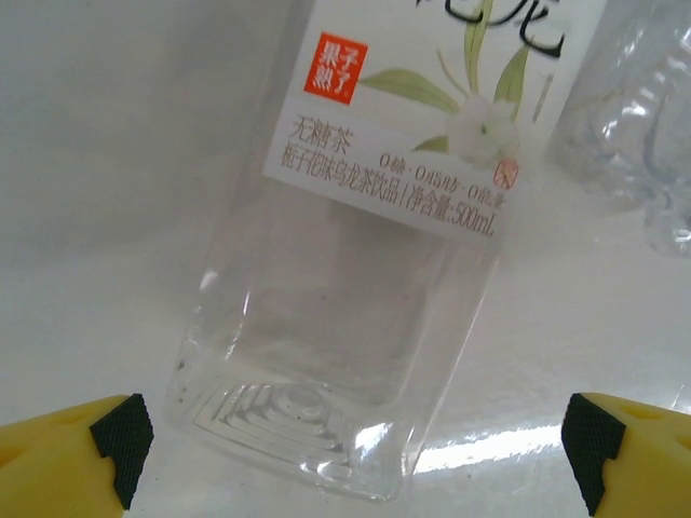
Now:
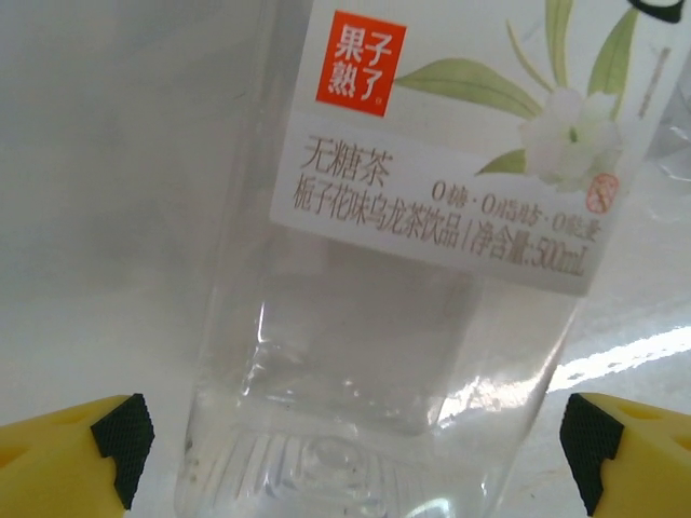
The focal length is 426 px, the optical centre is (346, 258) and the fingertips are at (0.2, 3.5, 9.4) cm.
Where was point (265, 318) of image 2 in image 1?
[253, 281]
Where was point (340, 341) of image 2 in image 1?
[317, 309]
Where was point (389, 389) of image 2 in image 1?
[356, 359]
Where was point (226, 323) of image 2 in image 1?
[221, 283]
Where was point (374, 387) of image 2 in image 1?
[344, 356]
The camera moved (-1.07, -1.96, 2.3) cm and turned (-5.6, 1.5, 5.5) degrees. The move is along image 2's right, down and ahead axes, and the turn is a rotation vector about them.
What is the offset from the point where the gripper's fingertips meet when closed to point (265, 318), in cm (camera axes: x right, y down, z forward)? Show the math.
Same point in image 1: (253, 281)
Lens distortion: small
Corrected for the turn = (253, 281) rotated by (5.6, -1.5, -5.5) degrees = (242, 249)
Shift in y = 249 − 318 = -69 px
Pixels from centre = 249 − 258 = -9 px
Depth = (focal length × move down − pixels from centre × move ahead) / shift = (426 × (-1.96) − (-9) × 2.3) / (-69) = (-834.96 − (-20.7)) / (-69) = -814.26 / (-69) = 11.8 cm
Right of the camera = (x − centre x) × depth / focal length = (265 − 346) × 11.8 / 426 = -2.2 cm
Down from the camera = (y − centre y) × depth / focal length = (318 − 258) × 11.8 / 426 = 1.7 cm
From the fingertips = (right, down, depth) − fingertips = (-2.2, 1.7, 11.8) − (0.2, 3.5, 9.4) = (-2.4, -1.8, 2.4) cm
Would closing now pinch that exact spot? no
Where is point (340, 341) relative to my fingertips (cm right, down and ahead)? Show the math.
Same point in image 1: (317, 309)
Lens distortion: small
Corrected for the turn = (317, 309) rotated by (5.6, -1.5, -5.5) degrees = (309, 270)
Shift in y = 270 − 341 = -71 px
Pixels from centre = 270 − 258 = 12 px
Depth = (focal length × move down − pixels from centre × move ahead) / shift = (426 × (-1.96) − 12 × 2.3) / (-71) = (-834.96 − 27.6) / (-71) = -862.56 / (-71) = 12.1 cm
Right of the camera = (x − centre x) × depth / focal length = (340 − 346) × 12.1 / 426 = -0.2 cm
Down from the camera = (y − centre y) × depth / focal length = (341 − 258) × 12.1 / 426 = 2.4 cm
From the fingertips = (right, down, depth) − fingertips = (-0.2, 2.4, 12.1) − (0.2, 3.5, 9.4) = (-0.4, -1.1, 2.7) cm
Would closing now pinch that exact spot? no
